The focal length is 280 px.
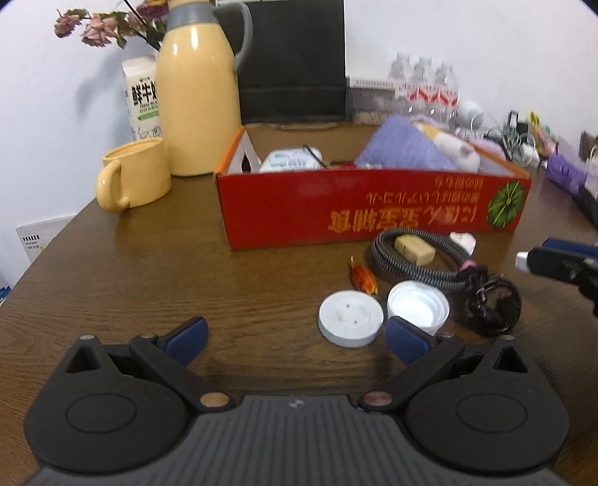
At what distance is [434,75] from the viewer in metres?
0.53

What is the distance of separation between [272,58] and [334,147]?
23.9 cm

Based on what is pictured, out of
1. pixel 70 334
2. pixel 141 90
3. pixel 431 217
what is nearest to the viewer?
pixel 70 334

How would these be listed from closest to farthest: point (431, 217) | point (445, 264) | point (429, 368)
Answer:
point (429, 368), point (445, 264), point (431, 217)

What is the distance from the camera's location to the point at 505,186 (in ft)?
0.71

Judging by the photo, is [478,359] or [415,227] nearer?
[478,359]

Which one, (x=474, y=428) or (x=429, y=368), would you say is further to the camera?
(x=429, y=368)

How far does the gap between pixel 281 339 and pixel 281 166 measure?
0.16 meters

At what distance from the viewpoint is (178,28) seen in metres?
0.29

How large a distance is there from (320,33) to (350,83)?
12.3 centimetres

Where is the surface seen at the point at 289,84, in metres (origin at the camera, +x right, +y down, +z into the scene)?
(-0.015, -0.319, 0.474)

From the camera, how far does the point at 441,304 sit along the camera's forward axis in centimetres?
15.5

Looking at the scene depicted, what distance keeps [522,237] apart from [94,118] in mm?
926

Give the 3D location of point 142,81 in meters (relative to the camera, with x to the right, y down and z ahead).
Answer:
(-0.283, -0.308, 0.385)

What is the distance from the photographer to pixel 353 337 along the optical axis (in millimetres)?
150

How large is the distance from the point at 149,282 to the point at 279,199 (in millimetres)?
125

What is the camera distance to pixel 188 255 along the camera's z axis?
234 millimetres

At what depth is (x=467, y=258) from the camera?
0.657 ft

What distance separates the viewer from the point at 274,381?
0.14 metres

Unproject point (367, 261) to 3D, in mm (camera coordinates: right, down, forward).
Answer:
(56, 10, 219)

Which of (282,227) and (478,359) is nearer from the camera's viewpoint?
(478,359)

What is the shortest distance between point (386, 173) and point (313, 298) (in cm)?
11.0

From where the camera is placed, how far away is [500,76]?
1.711ft
